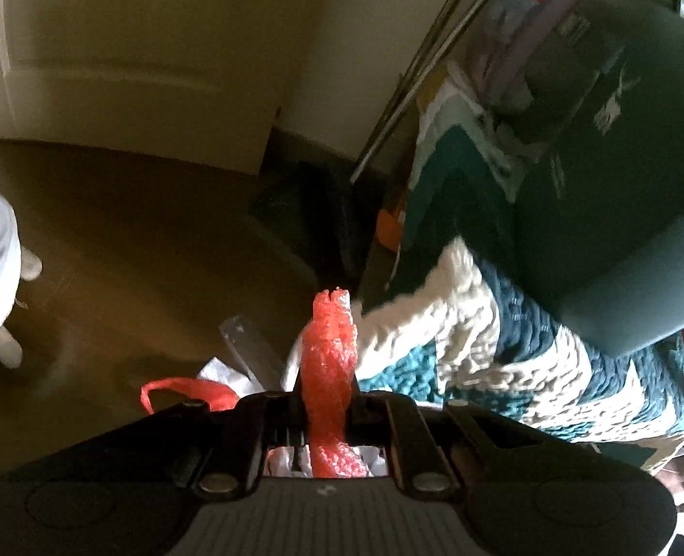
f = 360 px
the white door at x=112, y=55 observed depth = 47.2 cm
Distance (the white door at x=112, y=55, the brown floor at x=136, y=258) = 39.9 cm
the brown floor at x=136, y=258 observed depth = 57.9 cm
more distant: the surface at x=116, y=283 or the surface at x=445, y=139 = the surface at x=116, y=283
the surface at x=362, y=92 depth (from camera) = 65.1 cm
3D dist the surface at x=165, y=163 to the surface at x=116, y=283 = 31.3 cm
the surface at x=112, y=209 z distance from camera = 60.6 cm
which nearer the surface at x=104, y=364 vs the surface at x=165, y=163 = the surface at x=104, y=364
